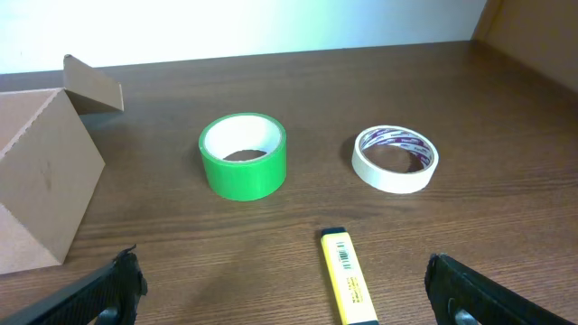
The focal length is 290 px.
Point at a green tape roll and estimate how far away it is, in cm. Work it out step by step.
Position in the image: (244, 181)
Edge pixels: (202, 157), (285, 157)
Size in the image = 285 − 202 = 83 px
Real size ≈ 8.2 cm
Distance = focal length × real size ÷ size in the image = 290 × 8.2 ÷ 83 = 28.7 cm
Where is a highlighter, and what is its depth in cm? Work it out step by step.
Position in the image: (348, 281)
Edge pixels: (333, 283), (361, 273)
Size in the image = √((361 − 333)² + (283 − 273)²) = 30 px
Real size ≈ 2.4 cm
Distance = focal length × real size ÷ size in the image = 290 × 2.4 ÷ 30 = 23.2 cm
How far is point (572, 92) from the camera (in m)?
0.475
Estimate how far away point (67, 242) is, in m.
0.259
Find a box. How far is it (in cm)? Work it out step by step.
Position in the image: (51, 159)
Edge pixels: (61, 88), (61, 263)
Size in the image = 263 − 88 = 175 px
Real size ≈ 16.0 cm
Distance = focal length × real size ÷ size in the image = 290 × 16.0 ÷ 175 = 26.5 cm
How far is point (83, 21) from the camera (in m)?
0.503
